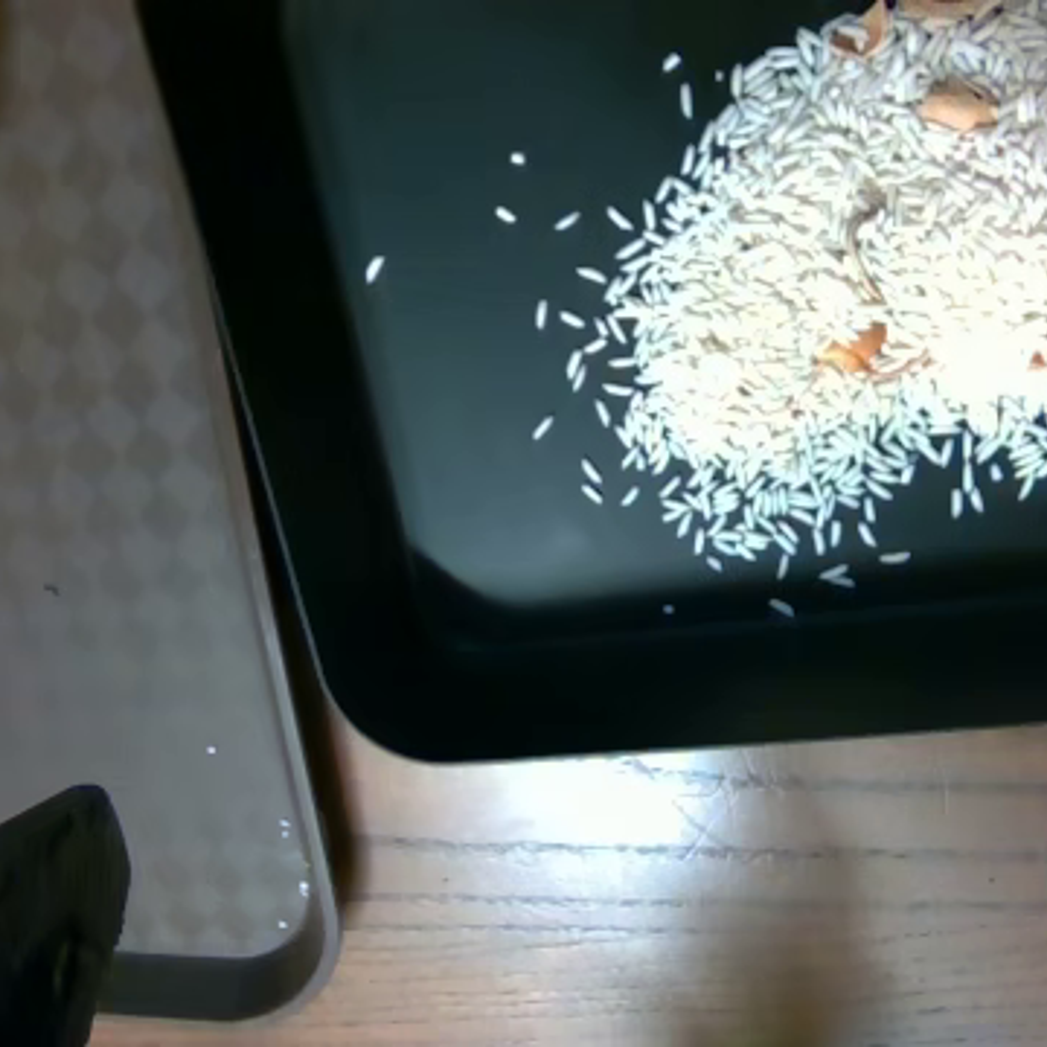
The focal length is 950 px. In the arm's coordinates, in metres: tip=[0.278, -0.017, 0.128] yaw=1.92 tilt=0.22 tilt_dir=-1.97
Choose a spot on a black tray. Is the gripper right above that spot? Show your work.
Black tray: pixel (484, 586)
Where the gripper would land: (665, 506)
Gap right in the image ≈ -0.046 m
Gap up in the image ≈ -0.024 m
Image right, in the arm's axes = (cos(yaw), sin(yaw)) = (cos(1.92), sin(1.92)) = (-0.342, 0.940)
Image up, in the arm's axes = (-sin(yaw), cos(yaw)) = (-0.940, -0.342)
Move = gap right · image right + gap up · image up = -0.046 · (-0.342, 0.940) + (-0.024) · (-0.940, -0.342) = (0.038, -0.035) m
New position = tip + move = (0.278, -0.017) + (0.038, -0.035) = (0.316, -0.052) m
Distance to move = √(0.038² + (-0.035)²) = 0.052 m
Lined up (within 0.02 m)? 0.052 ≥ 0.02, so no
